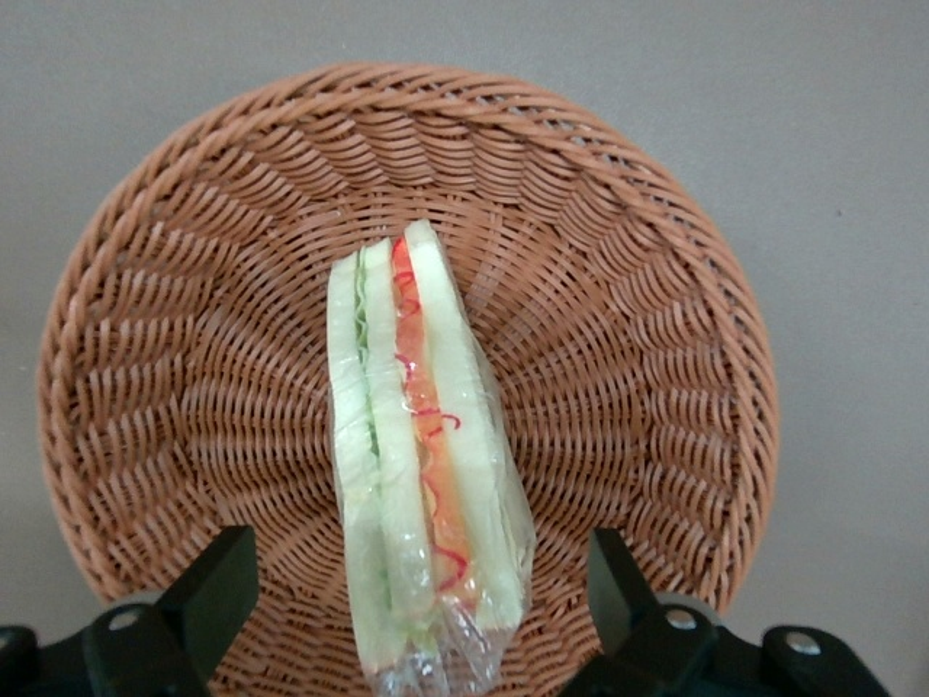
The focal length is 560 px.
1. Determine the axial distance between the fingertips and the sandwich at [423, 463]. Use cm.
1.1 centimetres
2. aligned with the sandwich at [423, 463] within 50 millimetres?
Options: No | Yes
Yes
